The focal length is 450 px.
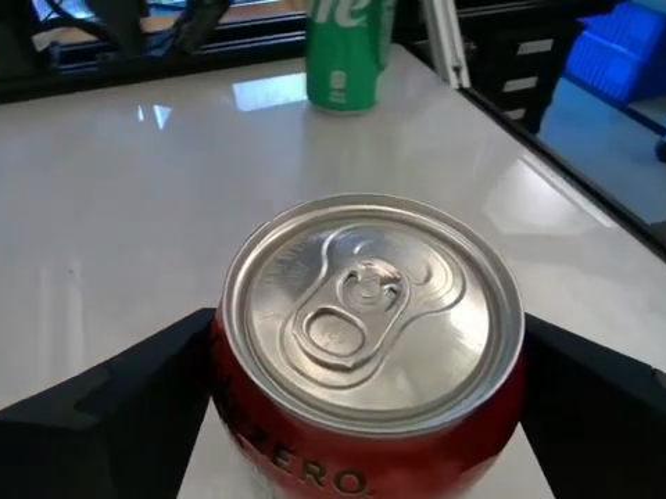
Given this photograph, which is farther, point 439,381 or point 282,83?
point 282,83

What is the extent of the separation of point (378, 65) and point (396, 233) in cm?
28.5

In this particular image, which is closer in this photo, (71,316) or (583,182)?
(71,316)

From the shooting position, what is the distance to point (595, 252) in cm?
27.1

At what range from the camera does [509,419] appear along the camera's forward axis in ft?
0.268

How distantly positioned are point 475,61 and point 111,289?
1.493 ft

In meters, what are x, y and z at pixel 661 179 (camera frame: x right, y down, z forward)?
(1.234, -0.264, 1.780)

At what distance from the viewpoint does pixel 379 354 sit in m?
0.078

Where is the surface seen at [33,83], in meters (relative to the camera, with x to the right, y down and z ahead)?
(-0.256, -0.142, 0.365)

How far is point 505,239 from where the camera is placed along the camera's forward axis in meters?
0.276

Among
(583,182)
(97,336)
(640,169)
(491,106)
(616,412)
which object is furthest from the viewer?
(640,169)

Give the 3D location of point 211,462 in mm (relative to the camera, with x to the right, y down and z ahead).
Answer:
(-49, 86, 176)

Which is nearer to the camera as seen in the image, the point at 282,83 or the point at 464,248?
the point at 464,248

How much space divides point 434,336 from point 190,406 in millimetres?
50

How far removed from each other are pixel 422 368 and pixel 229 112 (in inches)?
13.10

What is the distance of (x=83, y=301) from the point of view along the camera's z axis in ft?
0.748

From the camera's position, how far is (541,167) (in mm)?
328

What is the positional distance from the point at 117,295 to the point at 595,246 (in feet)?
0.902

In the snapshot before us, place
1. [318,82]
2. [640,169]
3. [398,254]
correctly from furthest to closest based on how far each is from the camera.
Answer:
[640,169], [318,82], [398,254]

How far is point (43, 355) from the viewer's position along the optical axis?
204mm

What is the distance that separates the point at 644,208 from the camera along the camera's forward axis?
1.649 meters

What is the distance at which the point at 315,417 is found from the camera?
0.070 meters

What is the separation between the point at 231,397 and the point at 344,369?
0.022 m
